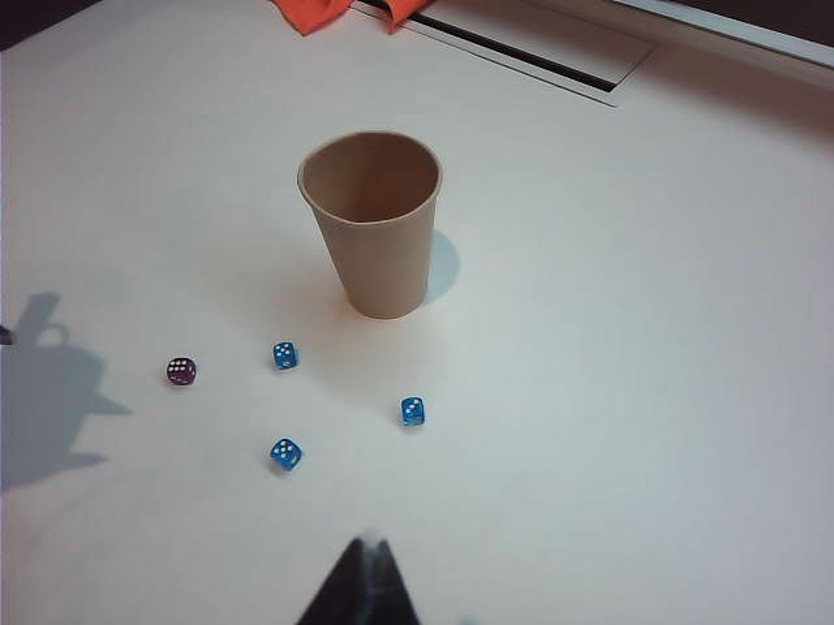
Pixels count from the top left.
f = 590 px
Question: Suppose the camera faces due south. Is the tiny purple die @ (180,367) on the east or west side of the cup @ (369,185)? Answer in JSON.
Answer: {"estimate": "east"}

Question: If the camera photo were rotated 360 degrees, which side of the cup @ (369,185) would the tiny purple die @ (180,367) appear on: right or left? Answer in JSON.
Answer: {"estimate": "left"}

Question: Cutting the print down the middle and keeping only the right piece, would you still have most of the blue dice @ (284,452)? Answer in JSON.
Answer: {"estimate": "no"}

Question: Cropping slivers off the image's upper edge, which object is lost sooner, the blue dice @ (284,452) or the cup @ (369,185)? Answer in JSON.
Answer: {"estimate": "the cup"}

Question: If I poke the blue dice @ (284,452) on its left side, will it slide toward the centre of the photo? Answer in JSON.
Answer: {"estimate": "yes"}

